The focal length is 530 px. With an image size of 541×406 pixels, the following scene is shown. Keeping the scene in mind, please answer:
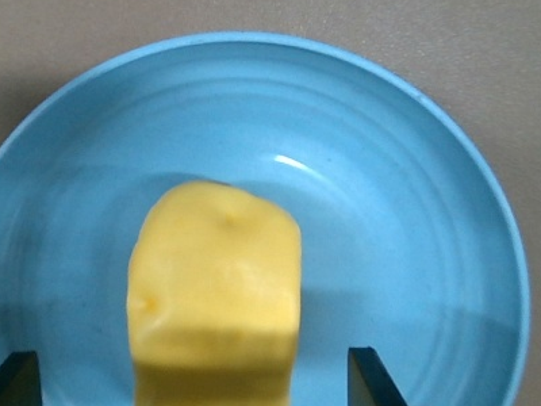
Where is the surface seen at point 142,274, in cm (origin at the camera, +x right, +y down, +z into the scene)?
(-3.6, 2.0, 14.8)

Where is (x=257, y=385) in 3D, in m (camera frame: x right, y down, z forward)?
(-0.004, 0.052, 0.154)

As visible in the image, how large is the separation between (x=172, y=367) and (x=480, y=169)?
4.41 inches

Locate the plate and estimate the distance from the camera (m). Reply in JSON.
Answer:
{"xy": [402, 196], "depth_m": 0.186}

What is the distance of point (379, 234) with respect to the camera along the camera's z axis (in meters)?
0.190

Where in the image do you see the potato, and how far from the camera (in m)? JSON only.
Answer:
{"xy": [215, 306], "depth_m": 0.145}

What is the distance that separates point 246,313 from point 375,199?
6.7cm

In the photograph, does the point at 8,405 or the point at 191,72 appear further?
the point at 191,72

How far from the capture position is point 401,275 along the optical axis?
193 millimetres

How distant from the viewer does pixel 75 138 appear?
0.170m

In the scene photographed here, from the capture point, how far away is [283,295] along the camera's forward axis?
0.149 m

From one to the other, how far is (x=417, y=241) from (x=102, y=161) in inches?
4.46

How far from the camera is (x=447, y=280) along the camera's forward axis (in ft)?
0.625

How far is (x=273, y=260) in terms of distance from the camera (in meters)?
0.150

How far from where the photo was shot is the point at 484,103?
0.625 feet

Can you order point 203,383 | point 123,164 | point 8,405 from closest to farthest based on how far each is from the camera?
point 8,405 → point 203,383 → point 123,164

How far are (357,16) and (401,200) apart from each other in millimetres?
66

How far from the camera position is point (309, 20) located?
0.592ft

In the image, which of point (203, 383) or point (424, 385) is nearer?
point (203, 383)
